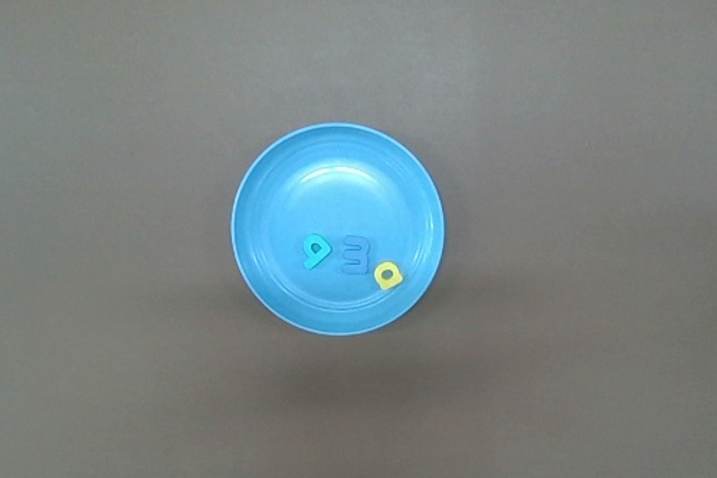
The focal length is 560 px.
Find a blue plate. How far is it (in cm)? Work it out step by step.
Location: (336, 208)
Endpoints: (232, 229), (444, 229)
Size in pixels = 444 - 232 = 212 px
Real size: about 19.7 cm
Distance = focal length * real size / size in pixels = 560 * 19.7 / 212 = 52.0 cm
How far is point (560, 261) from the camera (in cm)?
55.2
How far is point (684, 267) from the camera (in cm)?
55.4
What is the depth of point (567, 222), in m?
0.54
